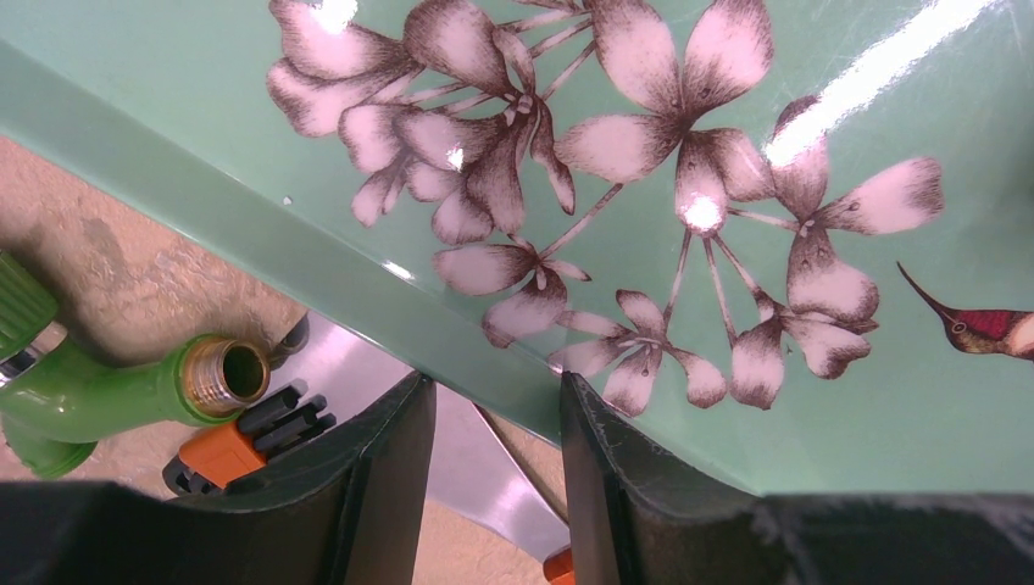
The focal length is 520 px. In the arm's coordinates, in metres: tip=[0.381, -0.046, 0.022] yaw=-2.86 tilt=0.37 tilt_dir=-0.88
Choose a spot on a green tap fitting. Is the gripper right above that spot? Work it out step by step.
Green tap fitting: pixel (73, 401)
Where the gripper would land: (497, 381)
Offset right in the picture ≈ -0.133 m
Offset up in the picture ≈ -0.016 m
Picture right, in the arm's axes = (cos(yaw), sin(yaw)) = (cos(-2.86), sin(-2.86)) = (-0.961, -0.278)
Picture up, in the arm's axes = (-sin(yaw), cos(yaw)) = (0.278, -0.961)
Move = offset right × picture right + offset up × picture up = -0.133 × (-0.961, -0.278) + (-0.016) × (0.278, -0.961) = (0.123, 0.052) m
New position = tip + move = (0.381, -0.046) + (0.123, 0.052) = (0.504, 0.006) m
Distance to move = √(0.123² + 0.052²) = 0.134 m
Lined up (within 0.02 m)? 0.134 ≥ 0.02, so no
